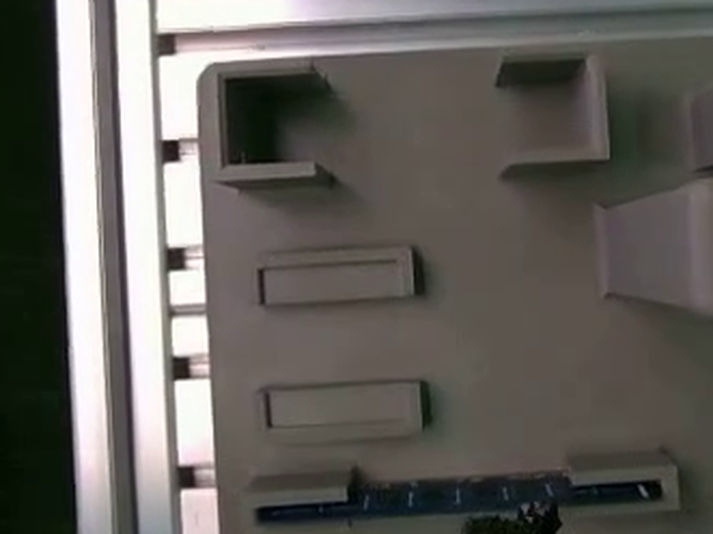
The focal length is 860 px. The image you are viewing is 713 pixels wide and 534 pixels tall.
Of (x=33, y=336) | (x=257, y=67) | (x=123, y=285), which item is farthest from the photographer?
(x=33, y=336)

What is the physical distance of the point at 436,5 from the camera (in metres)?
0.311

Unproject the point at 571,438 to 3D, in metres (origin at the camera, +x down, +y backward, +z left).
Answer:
(0.062, -0.304, -0.078)

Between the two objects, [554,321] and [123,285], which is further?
[123,285]

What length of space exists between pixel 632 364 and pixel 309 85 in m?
0.151

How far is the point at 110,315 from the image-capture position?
32.6 centimetres

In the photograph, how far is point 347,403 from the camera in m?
0.302

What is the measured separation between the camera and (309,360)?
1.023 ft

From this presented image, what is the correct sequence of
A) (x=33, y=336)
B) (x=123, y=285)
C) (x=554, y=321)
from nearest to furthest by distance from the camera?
(x=554, y=321) < (x=123, y=285) < (x=33, y=336)

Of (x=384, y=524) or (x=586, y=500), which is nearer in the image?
(x=586, y=500)

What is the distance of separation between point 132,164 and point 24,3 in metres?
0.977

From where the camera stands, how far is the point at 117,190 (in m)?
0.327

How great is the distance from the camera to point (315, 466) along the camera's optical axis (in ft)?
1.020

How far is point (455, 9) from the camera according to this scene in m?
0.310

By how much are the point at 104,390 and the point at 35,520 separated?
0.956m

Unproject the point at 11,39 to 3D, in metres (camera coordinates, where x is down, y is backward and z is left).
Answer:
(-0.305, -1.177, 0.458)

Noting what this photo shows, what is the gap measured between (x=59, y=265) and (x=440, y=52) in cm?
96.5

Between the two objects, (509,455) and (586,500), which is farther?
(509,455)

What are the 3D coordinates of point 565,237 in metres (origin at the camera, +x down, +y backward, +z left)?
(-0.010, -0.302, -0.075)

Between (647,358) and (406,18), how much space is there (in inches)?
6.01

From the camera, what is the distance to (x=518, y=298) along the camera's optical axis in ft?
0.998

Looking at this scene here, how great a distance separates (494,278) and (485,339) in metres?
0.022

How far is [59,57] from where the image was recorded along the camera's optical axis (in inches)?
12.82
